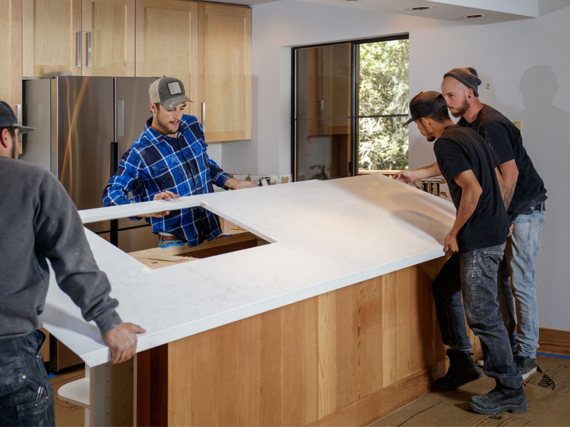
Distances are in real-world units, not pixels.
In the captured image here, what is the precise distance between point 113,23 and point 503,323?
10.4ft

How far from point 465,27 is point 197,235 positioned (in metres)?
2.22

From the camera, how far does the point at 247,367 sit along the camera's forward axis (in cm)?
195

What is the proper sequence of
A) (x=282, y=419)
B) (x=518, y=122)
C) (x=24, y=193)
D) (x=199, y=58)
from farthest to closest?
(x=199, y=58), (x=518, y=122), (x=282, y=419), (x=24, y=193)

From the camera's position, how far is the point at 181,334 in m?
1.64

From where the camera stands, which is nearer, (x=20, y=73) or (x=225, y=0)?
(x=20, y=73)

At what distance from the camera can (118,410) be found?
6.80ft

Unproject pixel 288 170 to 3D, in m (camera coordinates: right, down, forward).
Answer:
(0.03, -0.36, 5.05)

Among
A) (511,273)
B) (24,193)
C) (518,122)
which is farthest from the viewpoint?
(518,122)

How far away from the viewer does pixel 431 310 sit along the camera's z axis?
9.35ft

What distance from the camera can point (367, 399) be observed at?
249cm

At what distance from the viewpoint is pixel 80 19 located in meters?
4.08

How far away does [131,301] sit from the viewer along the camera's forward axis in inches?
67.4

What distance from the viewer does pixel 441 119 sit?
2736 millimetres

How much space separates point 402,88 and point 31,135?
8.47 ft

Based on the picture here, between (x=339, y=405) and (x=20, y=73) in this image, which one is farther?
(x=20, y=73)

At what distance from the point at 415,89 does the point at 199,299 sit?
109 inches

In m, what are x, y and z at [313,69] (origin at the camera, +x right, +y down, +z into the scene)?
(0.23, -1.14, 4.85)

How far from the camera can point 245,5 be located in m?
5.02

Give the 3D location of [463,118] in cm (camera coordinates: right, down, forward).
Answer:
(89, -48, 308)

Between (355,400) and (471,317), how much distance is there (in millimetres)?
620

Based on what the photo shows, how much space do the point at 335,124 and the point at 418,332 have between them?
239 centimetres

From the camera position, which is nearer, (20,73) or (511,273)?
(511,273)
